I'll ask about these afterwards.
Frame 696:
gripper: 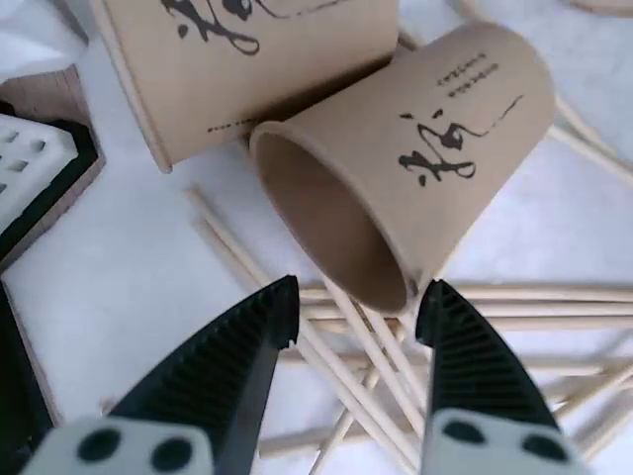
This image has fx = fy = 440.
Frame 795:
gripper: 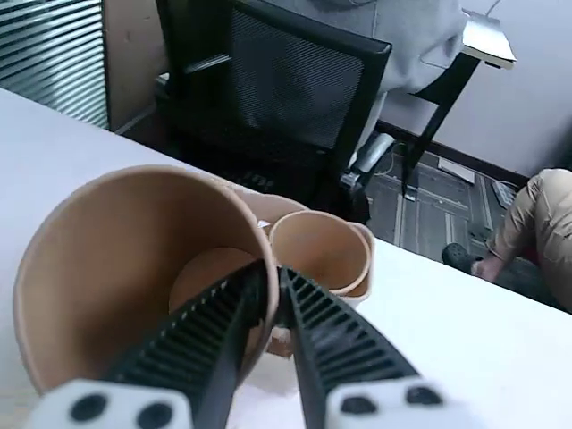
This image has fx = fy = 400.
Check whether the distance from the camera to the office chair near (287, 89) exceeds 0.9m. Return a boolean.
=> false
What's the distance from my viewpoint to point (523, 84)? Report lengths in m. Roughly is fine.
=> approx. 1.94m
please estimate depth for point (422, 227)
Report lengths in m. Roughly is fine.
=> approx. 1.79m
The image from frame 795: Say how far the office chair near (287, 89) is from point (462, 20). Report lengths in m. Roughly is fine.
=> approx. 0.47m
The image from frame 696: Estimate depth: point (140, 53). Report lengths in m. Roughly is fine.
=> approx. 0.11m
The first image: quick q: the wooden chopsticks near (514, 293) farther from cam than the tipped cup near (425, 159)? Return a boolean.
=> true
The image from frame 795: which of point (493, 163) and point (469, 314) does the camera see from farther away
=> point (493, 163)
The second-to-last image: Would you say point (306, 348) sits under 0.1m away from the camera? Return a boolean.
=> false
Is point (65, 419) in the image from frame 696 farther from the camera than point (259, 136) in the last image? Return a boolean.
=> false
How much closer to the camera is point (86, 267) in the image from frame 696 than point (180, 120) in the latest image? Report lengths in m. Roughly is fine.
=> 0.71m
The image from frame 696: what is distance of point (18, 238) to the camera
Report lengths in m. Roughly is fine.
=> approx. 0.17m
